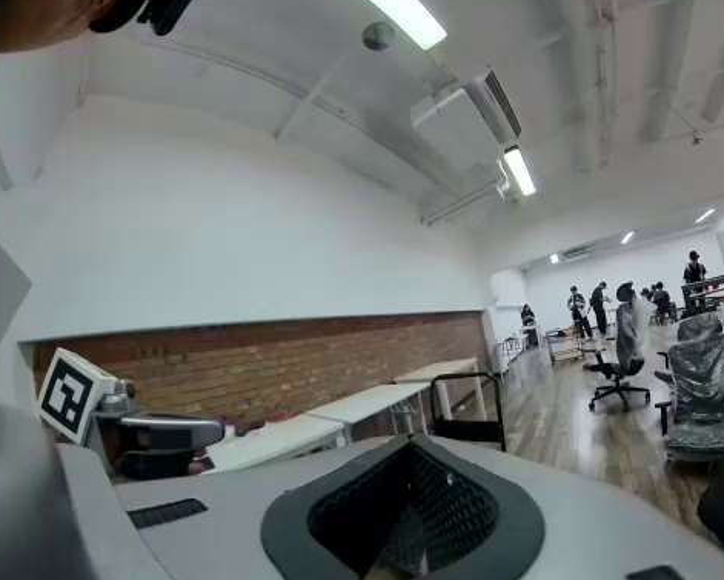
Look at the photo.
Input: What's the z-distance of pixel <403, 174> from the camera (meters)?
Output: 2.795 meters
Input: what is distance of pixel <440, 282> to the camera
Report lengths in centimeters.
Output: 312.1 centimeters
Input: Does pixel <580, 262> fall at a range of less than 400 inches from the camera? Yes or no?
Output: yes
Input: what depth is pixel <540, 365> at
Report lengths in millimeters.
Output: 3694 millimeters
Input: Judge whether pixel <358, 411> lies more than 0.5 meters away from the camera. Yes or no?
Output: yes
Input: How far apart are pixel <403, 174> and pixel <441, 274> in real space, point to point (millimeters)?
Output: 1451 millimeters
